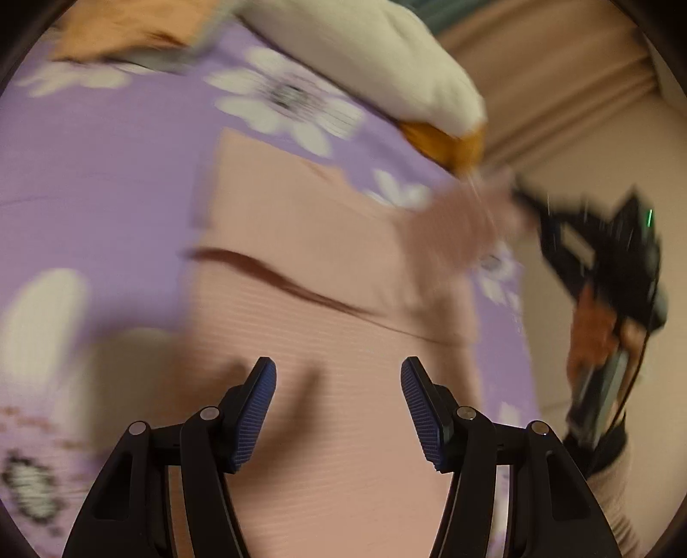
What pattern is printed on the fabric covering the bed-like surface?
It has a print of large flowers.
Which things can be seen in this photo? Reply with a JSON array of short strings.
["purple floral fabric", "pink ribbed garment", "cream fluffy fabric", "orange-brown folded cloth", "mustard-coloured cloth", "beige wall", "brown draped fabric", "black gripper jaws", "hand holding a black handheld device"]
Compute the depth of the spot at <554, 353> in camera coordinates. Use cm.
84.3
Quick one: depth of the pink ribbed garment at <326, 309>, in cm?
22.3
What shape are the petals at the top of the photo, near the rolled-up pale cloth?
Long and rounded
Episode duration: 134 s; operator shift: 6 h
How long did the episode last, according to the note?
The episode lasted 134 seconds.
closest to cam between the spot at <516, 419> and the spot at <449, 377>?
spot at <449, 377>
